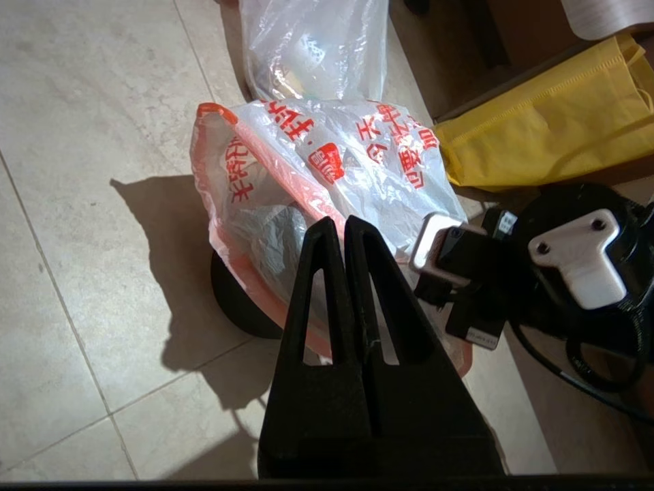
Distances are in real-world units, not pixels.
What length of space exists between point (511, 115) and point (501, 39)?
0.365 m

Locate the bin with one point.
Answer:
[240, 301]

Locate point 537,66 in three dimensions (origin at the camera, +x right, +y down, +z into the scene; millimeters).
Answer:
(391, -334, 860)

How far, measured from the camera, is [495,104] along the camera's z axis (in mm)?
889

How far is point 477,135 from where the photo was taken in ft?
2.981

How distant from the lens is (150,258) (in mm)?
582

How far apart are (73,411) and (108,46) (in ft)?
1.600

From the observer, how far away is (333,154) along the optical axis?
40.8 cm

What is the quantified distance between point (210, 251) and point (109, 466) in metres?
0.297

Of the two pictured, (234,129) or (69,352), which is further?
(69,352)

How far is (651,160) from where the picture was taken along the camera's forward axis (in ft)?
2.858

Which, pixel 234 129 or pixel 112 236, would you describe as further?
pixel 112 236

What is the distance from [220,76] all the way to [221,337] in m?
0.425

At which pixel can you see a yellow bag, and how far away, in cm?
(552, 130), 84.0 cm

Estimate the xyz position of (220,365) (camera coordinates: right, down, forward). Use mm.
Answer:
(-149, 165, 607)

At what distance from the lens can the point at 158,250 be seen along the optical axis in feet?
1.942

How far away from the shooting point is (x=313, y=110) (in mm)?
431

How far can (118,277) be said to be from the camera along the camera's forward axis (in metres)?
0.554

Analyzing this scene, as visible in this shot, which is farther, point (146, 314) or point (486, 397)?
point (486, 397)
